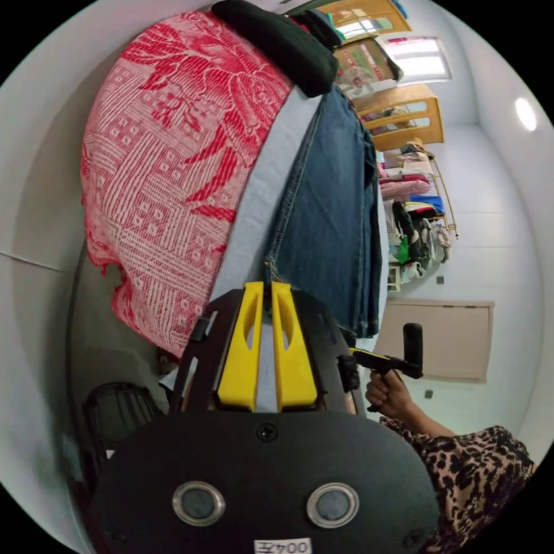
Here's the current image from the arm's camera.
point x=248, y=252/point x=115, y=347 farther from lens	Point x=115, y=347.
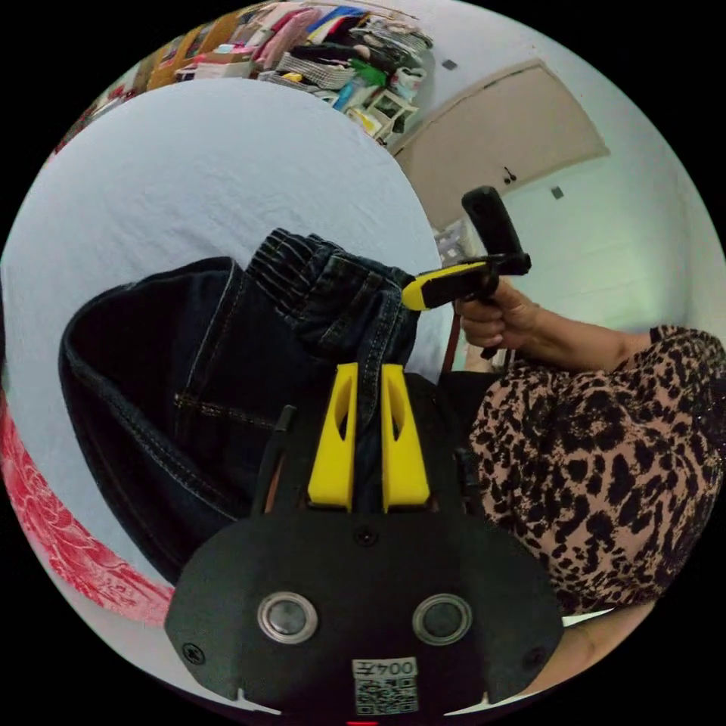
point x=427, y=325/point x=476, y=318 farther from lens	Point x=427, y=325.
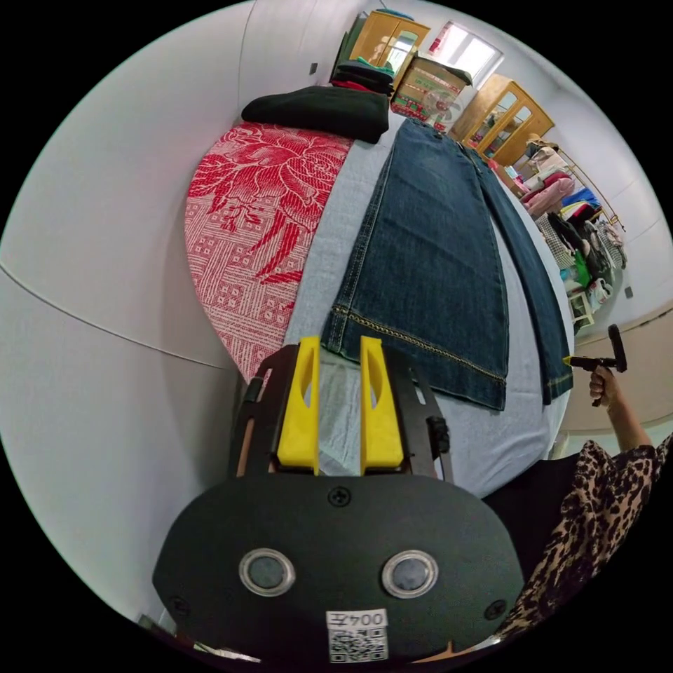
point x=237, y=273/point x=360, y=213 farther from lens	Point x=360, y=213.
